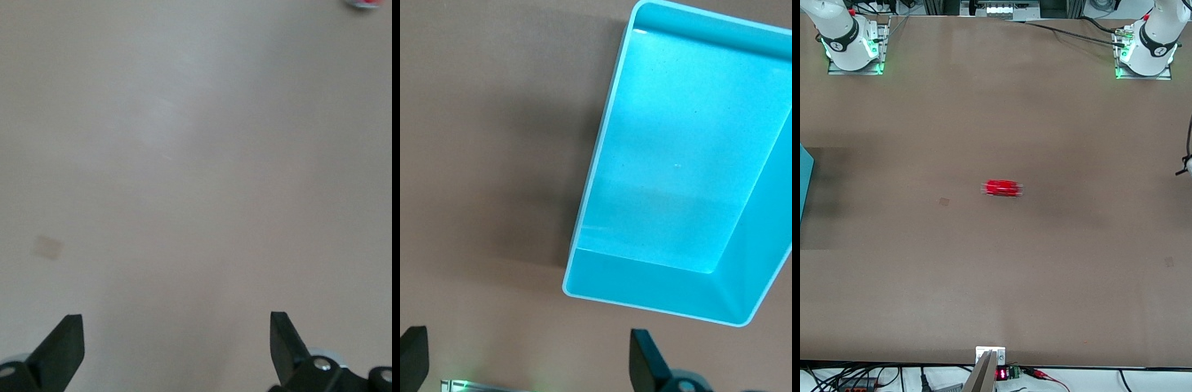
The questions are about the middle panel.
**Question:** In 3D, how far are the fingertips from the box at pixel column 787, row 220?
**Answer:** 360 millimetres

